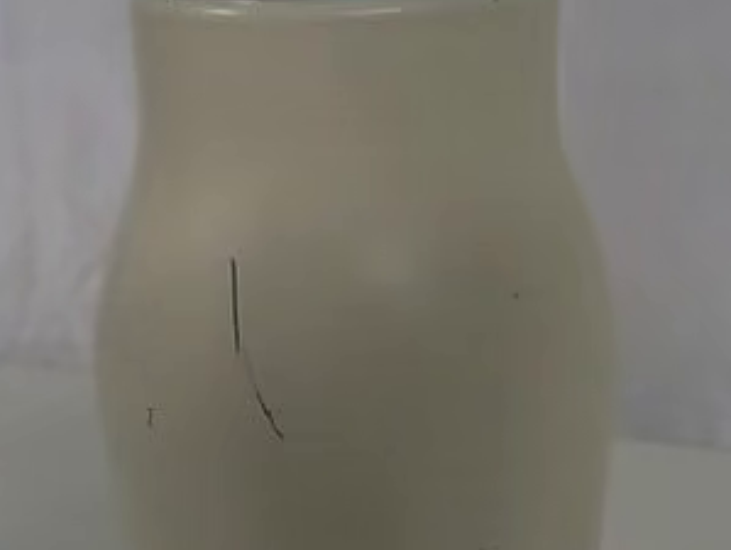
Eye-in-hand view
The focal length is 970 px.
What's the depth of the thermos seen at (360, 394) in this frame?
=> About 0.105 m.
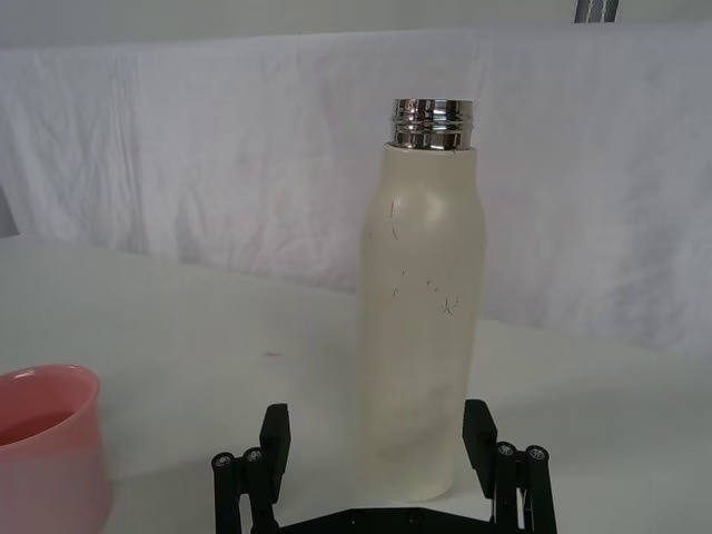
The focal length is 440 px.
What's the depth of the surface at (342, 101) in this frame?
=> About 0.537 m.
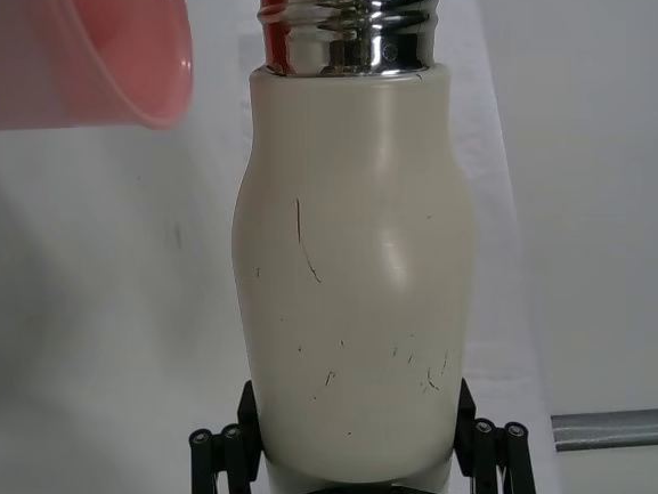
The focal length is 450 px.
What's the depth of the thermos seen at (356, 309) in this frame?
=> About 0.110 m.
